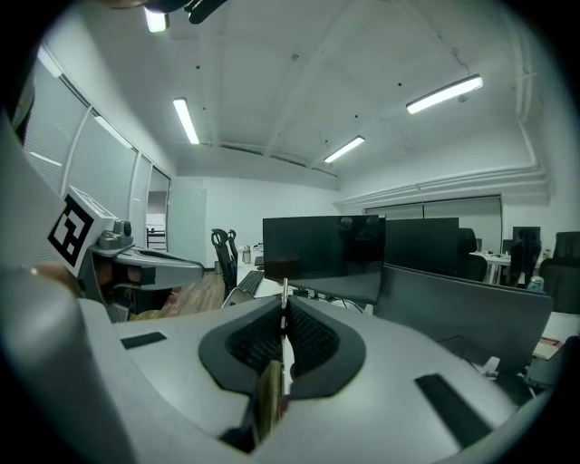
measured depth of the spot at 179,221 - 2.9 m.
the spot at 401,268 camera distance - 0.4 m.
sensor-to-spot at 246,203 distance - 3.6 m.
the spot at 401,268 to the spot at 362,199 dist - 3.5 m.
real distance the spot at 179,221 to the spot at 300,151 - 3.8 m.
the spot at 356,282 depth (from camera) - 0.5 m.
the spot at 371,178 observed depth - 3.3 m.
